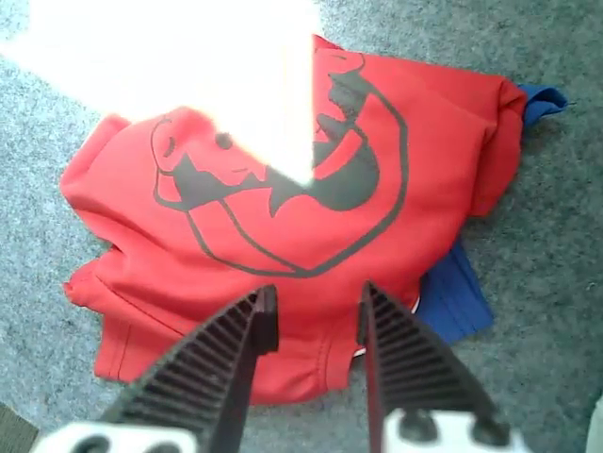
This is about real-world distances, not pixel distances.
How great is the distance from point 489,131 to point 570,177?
0.07 metres

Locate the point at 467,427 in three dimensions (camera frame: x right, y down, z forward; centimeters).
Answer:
(2.9, 3.5, 7.5)

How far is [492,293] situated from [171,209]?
0.603ft

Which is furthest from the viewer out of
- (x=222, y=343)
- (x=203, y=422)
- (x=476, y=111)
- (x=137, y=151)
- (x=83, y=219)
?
(x=83, y=219)

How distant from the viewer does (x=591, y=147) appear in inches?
9.21

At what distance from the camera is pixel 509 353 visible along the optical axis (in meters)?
0.24

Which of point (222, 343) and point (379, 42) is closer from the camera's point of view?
point (222, 343)

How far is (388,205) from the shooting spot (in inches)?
8.11

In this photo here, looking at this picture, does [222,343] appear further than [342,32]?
No

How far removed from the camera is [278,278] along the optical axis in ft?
0.66

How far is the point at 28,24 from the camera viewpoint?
0.29 meters

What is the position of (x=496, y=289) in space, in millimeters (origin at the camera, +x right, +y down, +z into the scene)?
(112, 35, 245)

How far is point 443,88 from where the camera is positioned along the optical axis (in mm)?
209

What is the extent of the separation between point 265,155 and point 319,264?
62 mm

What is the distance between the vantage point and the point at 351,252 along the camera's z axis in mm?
203

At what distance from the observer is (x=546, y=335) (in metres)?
0.24

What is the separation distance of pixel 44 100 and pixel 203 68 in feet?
0.37

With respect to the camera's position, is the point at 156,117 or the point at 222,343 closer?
the point at 222,343

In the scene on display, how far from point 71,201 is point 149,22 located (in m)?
0.12

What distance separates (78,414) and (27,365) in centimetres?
4.9

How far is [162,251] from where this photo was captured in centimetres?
22.3

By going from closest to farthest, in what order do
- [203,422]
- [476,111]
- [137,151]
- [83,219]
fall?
1. [203,422]
2. [476,111]
3. [137,151]
4. [83,219]

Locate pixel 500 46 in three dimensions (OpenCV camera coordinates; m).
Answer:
(0.113, -0.102, 0.241)
